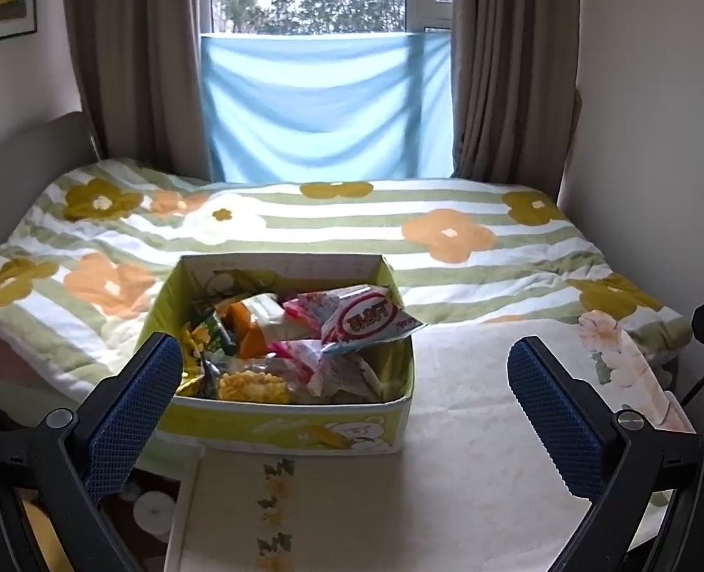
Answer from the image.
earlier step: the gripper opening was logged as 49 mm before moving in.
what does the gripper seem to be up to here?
it looks like it's about to pick up or sort the packets in the box.
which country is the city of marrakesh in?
marrakesh is in morocco.
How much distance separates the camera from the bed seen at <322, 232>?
Roughly 117.9 cm
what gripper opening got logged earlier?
49 mm
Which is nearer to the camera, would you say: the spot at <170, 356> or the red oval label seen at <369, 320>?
The spot at <170, 356>
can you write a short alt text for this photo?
a gripper faces an open box of colorful packets on a table, with a flowery bed and a window behind it.
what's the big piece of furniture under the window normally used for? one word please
sleeping
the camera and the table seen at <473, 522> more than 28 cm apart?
Yep
